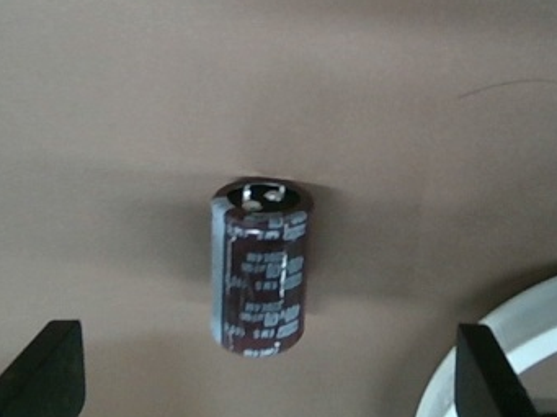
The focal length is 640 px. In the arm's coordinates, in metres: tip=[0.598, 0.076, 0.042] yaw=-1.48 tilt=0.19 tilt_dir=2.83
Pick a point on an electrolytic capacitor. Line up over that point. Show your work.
Electrolytic capacitor: at (258, 267)
Where the gripper would land: (278, 313)
Gap right in the picture: about -0.005 m
Gap up in the picture: about 0.015 m
Picture right, in the arm's axes = (cos(yaw), sin(yaw)) = (cos(-1.48), sin(-1.48)) = (0.091, -0.996)
Picture up, in the arm's axes = (-sin(yaw), cos(yaw)) = (0.996, 0.091)
Move = gap right * picture right + gap up * picture up = -0.005 * (0.091, -0.996) + 0.015 * (0.996, 0.091) = (0.014, 0.006) m
New position = tip + move = (0.598, 0.076) + (0.014, 0.006) = (0.612, 0.082) m
Distance to move = sqrt(0.014^2 + 0.006^2) = 0.015 m
Lined up before the move (within 0.02 m)? 0.015 < 0.02, so yes
